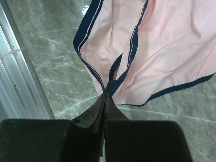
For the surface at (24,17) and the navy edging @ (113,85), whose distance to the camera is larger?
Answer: The surface at (24,17)
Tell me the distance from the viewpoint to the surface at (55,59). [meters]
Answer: 0.220 m
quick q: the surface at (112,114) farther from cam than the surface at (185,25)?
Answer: No
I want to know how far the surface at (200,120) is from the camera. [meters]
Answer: 0.208 m
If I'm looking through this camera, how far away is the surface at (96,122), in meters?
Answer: 0.073 m
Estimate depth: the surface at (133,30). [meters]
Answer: 0.181 m
